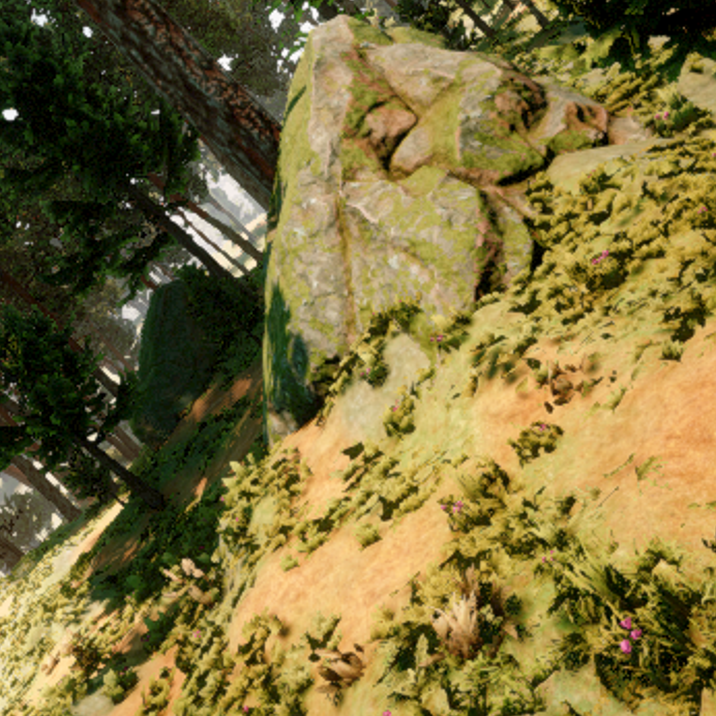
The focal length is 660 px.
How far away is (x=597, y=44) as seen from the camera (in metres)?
4.24

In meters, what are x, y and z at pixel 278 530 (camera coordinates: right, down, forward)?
(-1.07, 2.18, 8.75)

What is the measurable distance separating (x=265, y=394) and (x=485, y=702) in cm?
856

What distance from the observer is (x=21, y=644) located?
22.0 meters

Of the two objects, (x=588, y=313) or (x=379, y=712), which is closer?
(x=379, y=712)

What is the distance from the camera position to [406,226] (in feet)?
29.9

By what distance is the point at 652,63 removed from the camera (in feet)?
33.9

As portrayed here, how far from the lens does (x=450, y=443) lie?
7.28m

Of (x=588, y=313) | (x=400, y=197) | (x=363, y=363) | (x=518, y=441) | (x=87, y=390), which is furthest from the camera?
(x=87, y=390)

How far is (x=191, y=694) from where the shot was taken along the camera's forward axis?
8.18 m

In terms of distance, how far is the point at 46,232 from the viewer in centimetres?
5187

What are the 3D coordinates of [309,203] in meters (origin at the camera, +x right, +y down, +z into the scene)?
(-0.85, -2.65, 11.04)

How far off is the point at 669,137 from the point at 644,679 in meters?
7.67

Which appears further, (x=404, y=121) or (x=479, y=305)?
(x=404, y=121)

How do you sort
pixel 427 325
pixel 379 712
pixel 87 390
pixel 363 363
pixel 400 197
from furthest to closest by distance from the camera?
pixel 87 390 > pixel 400 197 > pixel 363 363 > pixel 427 325 > pixel 379 712

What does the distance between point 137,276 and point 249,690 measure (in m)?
17.9

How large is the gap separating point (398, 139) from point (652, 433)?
7194 millimetres

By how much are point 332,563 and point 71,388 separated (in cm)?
1108

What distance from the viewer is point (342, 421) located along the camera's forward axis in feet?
30.5

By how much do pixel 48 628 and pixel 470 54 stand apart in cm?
1510

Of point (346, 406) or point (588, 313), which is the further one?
point (346, 406)

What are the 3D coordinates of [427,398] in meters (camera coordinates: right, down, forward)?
(0.77, 0.43, 8.09)

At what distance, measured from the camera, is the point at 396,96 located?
11.2 meters
